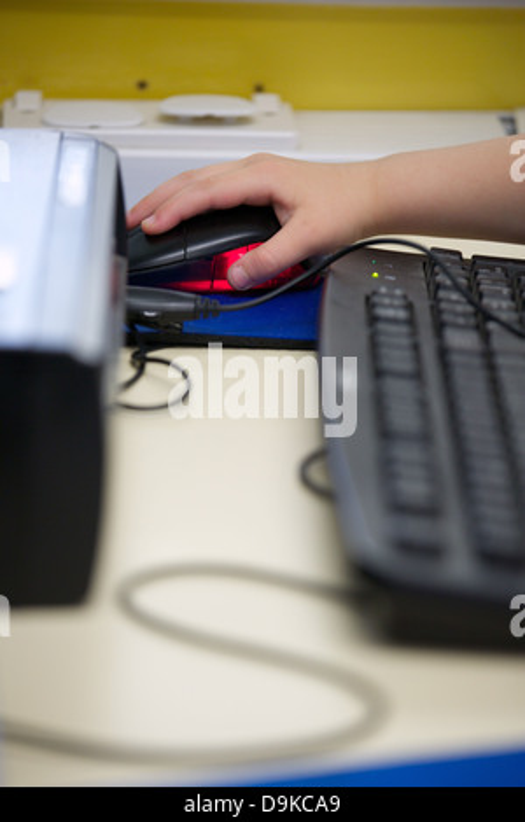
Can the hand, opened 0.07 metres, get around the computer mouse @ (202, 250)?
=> yes
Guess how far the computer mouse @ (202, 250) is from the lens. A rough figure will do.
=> I'd estimate 0.91 metres.
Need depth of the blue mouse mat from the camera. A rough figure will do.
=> Estimated at 0.91 metres.
